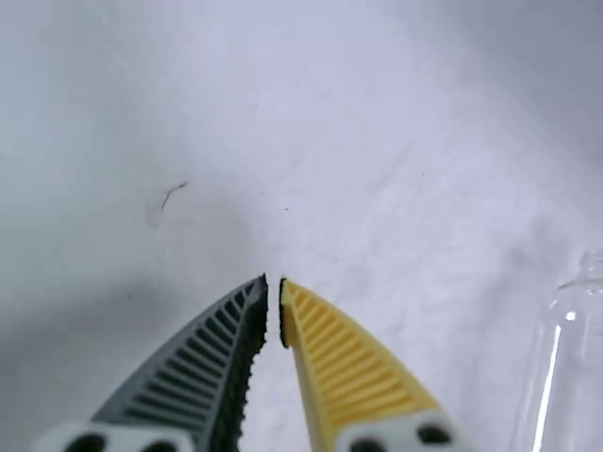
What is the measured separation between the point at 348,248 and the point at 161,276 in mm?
74

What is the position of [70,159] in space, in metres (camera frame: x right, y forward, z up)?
(-0.090, 0.165, 0.026)

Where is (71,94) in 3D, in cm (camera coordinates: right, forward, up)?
(-9.4, 17.4, 5.4)

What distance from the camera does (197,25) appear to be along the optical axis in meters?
0.20

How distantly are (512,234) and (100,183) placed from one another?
17.8 cm

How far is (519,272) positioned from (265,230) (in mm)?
115

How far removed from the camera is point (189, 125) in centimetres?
18.0

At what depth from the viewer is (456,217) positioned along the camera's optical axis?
0.19 metres

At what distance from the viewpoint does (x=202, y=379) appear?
90mm

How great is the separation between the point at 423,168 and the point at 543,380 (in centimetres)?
10.3

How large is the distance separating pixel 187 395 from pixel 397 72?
185mm

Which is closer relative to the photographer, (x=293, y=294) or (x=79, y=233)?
(x=293, y=294)

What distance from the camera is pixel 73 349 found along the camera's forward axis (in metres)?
0.14

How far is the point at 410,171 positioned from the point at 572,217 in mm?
84

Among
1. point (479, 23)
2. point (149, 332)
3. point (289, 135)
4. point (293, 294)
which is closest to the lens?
point (293, 294)

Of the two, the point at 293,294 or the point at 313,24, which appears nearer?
the point at 293,294

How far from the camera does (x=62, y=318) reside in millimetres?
146

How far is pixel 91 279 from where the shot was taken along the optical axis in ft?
0.50

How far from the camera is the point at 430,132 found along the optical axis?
0.21m

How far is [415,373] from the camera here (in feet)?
0.55

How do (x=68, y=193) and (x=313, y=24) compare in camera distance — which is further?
(x=313, y=24)

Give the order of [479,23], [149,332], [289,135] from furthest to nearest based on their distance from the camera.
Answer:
[479,23], [289,135], [149,332]

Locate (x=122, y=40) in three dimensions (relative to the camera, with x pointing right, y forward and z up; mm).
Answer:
(-79, 187, 82)
